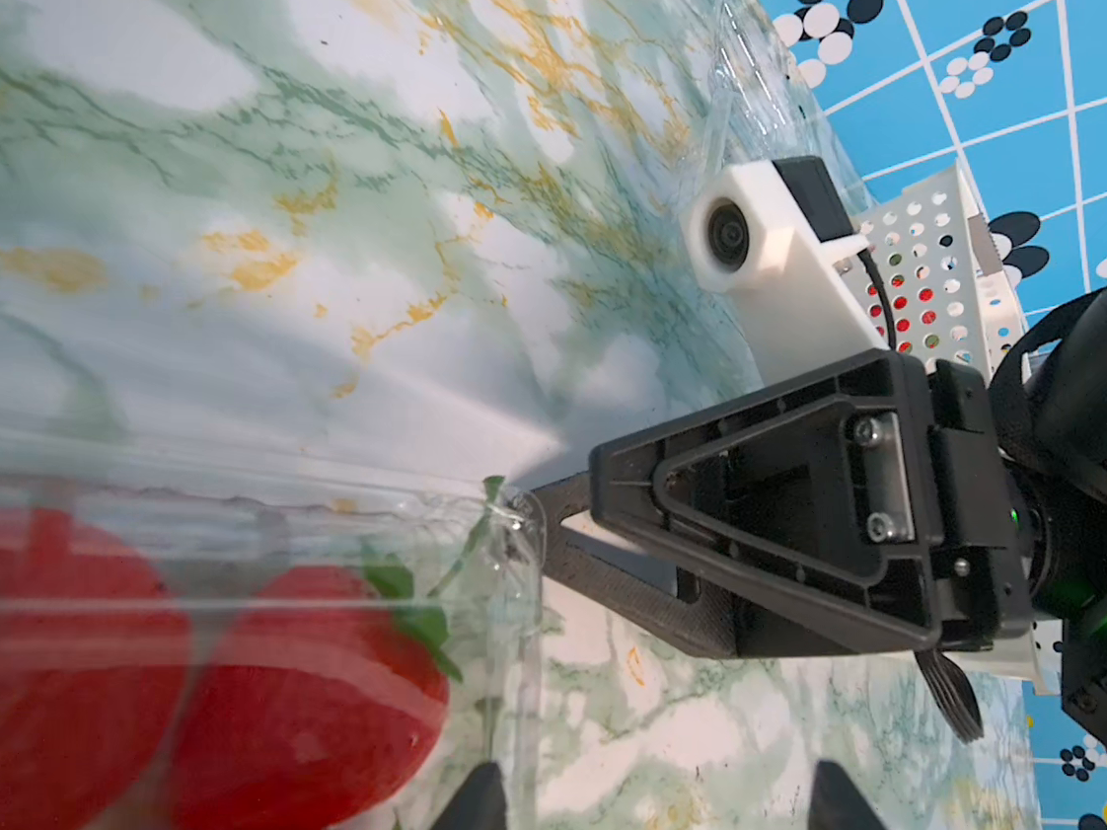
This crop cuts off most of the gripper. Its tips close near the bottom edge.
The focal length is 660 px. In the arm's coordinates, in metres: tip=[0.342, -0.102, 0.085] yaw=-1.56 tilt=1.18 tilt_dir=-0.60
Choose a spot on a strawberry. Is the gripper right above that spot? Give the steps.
Strawberry: pixel (320, 699)
Going straight down, the gripper lands at: (393, 779)
Gap right in the image ≈ -0.017 m
Gap up in the image ≈ 0.013 m
Image right, in the arm's axes = (cos(yaw), sin(yaw)) = (cos(-1.56), sin(-1.56)) = (0.011, -1.000)
Image up, in the arm's axes = (-sin(yaw), cos(yaw)) = (1.000, 0.011)
Move = gap right × image right + gap up × image up = -0.017 × (0.011, -1.000) + 0.013 × (1.000, 0.011) = (0.013, 0.017) m
Goal = tip + move = (0.342, -0.102) + (0.013, 0.017) = (0.355, -0.085) m
Length of the move = √(0.013² + 0.017²) = 0.021 m
Lined up (within 0.02 m)? 0.021 ≥ 0.02, so no
